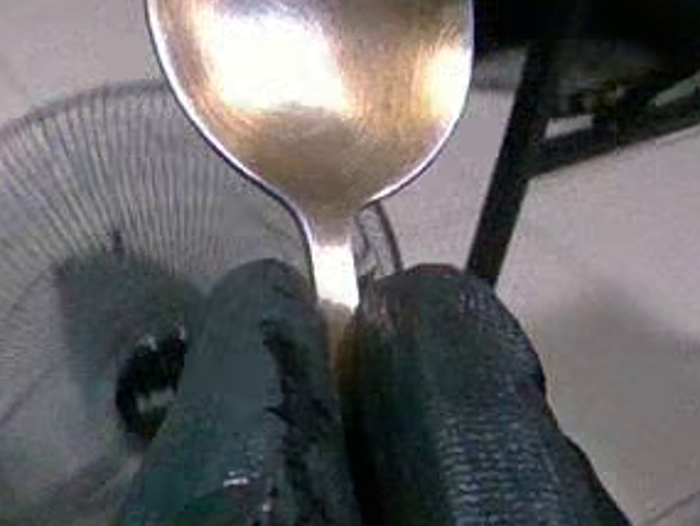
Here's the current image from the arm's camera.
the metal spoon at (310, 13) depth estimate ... 11.7 cm
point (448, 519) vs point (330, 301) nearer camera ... Point (448, 519)
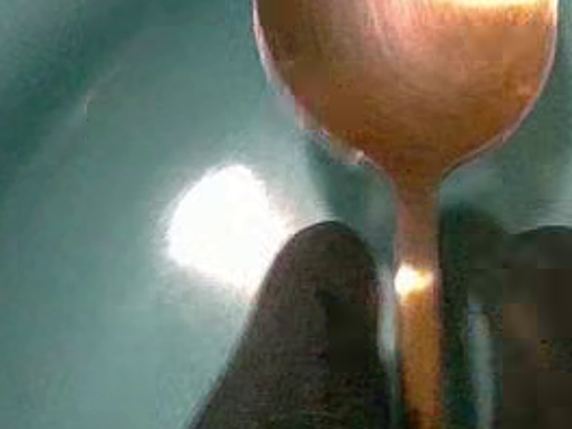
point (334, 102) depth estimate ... 10.1 cm
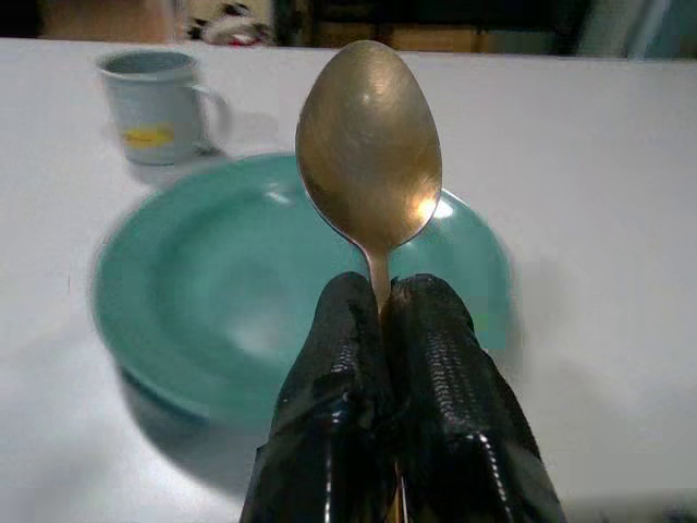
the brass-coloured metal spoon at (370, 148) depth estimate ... 12.0 cm
